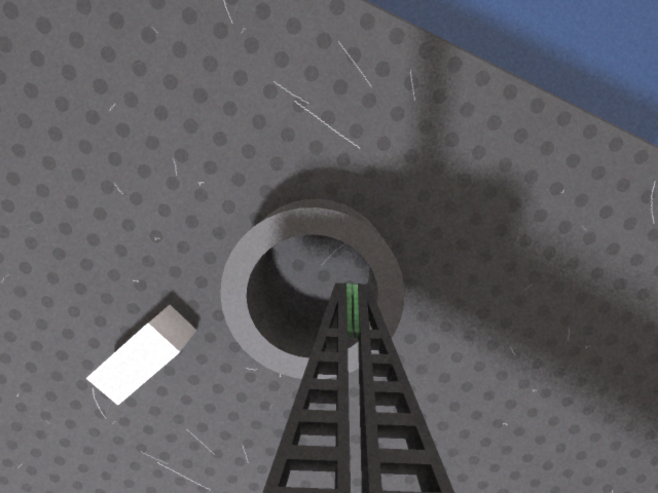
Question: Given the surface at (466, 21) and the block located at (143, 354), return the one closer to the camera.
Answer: the block located at (143, 354)

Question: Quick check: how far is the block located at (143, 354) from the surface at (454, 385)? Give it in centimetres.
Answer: about 22.8 cm

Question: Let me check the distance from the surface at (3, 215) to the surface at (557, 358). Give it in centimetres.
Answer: about 41.3 cm

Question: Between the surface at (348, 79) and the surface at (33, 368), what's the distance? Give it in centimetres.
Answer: about 31.5 cm

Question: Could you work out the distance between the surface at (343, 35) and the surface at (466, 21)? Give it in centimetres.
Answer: about 81.7 cm

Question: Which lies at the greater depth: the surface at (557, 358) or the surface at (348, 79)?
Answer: the surface at (557, 358)

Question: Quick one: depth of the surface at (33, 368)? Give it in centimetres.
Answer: about 25.5 cm

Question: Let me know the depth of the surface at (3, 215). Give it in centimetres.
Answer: about 22.7 cm

